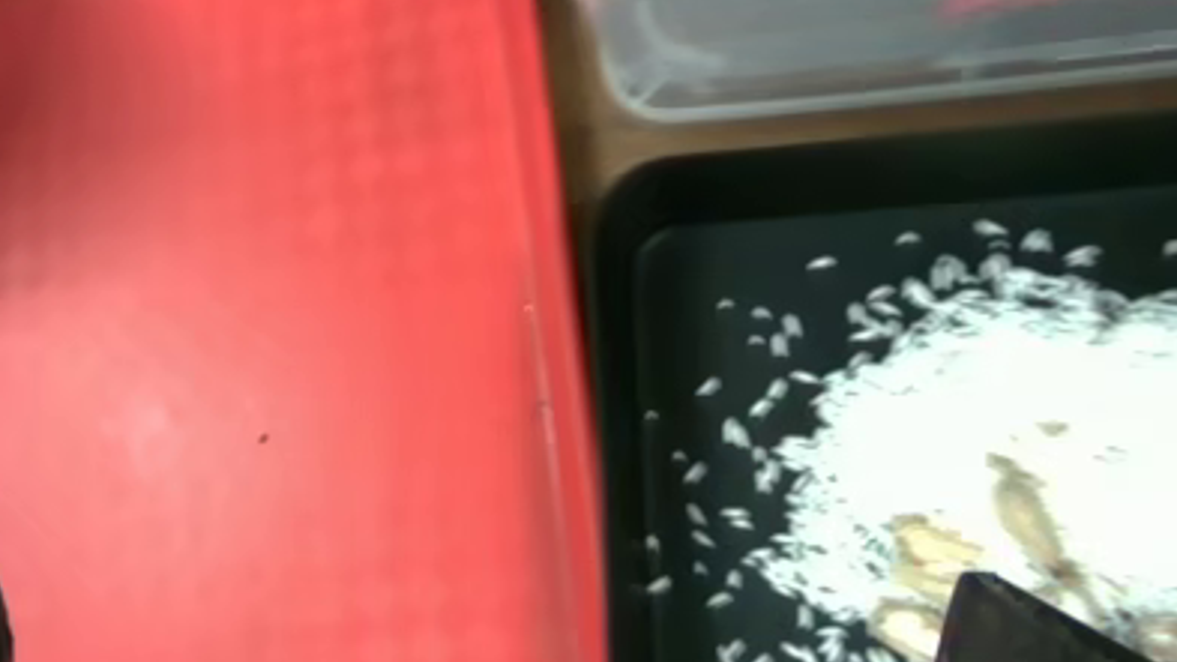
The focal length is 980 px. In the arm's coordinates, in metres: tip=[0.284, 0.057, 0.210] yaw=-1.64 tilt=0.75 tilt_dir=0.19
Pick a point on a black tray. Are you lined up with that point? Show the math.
Black tray: pixel (678, 474)
Spot straight below the gripper: (639, 575)
Offset right in the image ≈ 0.012 m
Offset up in the image ≈ 0.030 m
Image right, in the arm's axes = (cos(yaw), sin(yaw)) = (cos(-1.64), sin(-1.64)) = (-0.069, -0.998)
Image up, in the arm's axes = (-sin(yaw), cos(yaw)) = (0.998, -0.069)
Move = offset right × image right + offset up × image up = 0.012 × (-0.069, -0.998) + 0.030 × (0.998, -0.069) = (0.029, -0.014) m
New position = tip + move = (0.284, 0.057) + (0.029, -0.014) = (0.313, 0.043) m
Distance to move = √(0.029² + (-0.014)²) = 0.032 m
Lined up (within 0.02 m)? 0.032 ≥ 0.02, so no
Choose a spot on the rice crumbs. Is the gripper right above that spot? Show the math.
Rice crumbs: pixel (1052, 429)
Spot straight below the gripper: (639, 575)
Offset right in the image ≈ 0.119 m
Offset up in the image ≈ 0.040 m
Image right, in the arm's axes = (cos(yaw), sin(yaw)) = (cos(-1.64), sin(-1.64)) = (-0.069, -0.998)
Image up, in the arm's axes = (-sin(yaw), cos(yaw)) = (0.998, -0.069)
Move = offset right × image right + offset up × image up = 0.119 × (-0.069, -0.998) + 0.040 × (0.998, -0.069) = (0.032, -0.122) m
New position = tip + move = (0.284, 0.057) + (0.032, -0.122) = (0.316, -0.065) m
Distance to move = √(0.032² + (-0.122)²) = 0.126 m
Lined up (within 0.02 m)? 0.126 ≥ 0.02, so no
